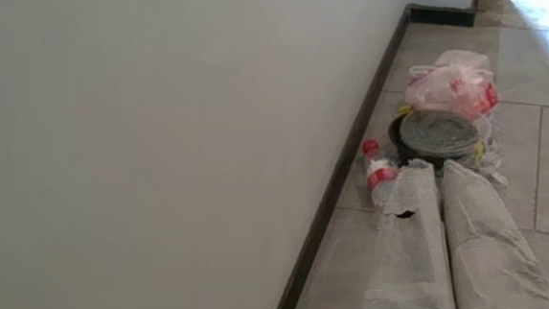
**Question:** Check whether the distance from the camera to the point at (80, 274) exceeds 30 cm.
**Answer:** Yes.

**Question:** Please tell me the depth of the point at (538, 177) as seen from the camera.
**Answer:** 112.1 cm.

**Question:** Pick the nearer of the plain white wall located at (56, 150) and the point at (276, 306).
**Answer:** The plain white wall located at (56, 150).

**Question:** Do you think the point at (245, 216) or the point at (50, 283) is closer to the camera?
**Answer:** The point at (50, 283).

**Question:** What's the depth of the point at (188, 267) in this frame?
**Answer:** 65.5 cm.

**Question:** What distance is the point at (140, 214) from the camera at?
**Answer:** 56.3 cm.

